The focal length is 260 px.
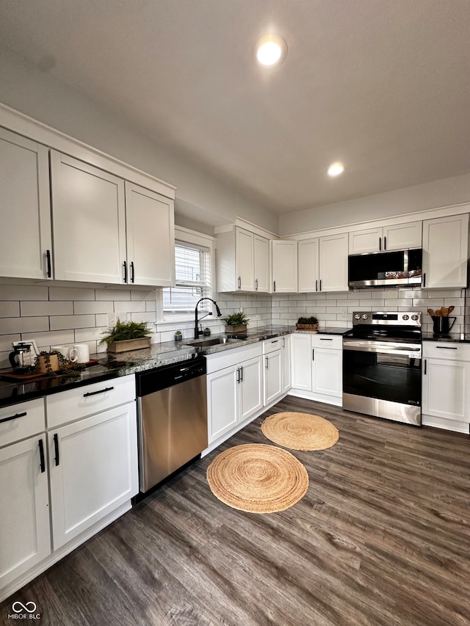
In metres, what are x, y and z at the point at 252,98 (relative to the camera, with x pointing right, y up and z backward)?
(0.12, 1.49, -1.80)

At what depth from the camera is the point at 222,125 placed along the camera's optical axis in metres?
2.05

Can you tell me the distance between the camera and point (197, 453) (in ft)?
7.24

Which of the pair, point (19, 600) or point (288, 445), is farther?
point (288, 445)

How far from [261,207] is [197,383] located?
2.82 meters

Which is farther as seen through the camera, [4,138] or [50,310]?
[50,310]

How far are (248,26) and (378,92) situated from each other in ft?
3.29

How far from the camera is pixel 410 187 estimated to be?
3207 mm

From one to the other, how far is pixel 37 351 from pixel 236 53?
2.13 meters

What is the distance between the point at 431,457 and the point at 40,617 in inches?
112

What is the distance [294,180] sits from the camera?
303 cm

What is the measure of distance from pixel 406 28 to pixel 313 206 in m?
2.59

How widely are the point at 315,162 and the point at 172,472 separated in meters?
3.15

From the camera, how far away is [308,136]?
221 centimetres

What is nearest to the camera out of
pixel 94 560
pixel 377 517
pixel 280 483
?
pixel 94 560

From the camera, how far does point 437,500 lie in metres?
1.80

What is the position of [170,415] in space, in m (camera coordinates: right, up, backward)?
(-0.48, -0.76, -1.91)

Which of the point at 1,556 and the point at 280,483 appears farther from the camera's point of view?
the point at 280,483

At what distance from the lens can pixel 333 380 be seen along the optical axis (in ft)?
11.1

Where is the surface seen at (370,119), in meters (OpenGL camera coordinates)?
(1.06, 1.50, -2.01)

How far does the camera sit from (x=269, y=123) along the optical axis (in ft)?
6.71

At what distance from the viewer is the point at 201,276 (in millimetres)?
3273

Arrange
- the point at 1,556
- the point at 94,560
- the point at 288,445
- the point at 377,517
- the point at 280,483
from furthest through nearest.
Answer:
the point at 288,445 > the point at 280,483 > the point at 377,517 > the point at 94,560 > the point at 1,556
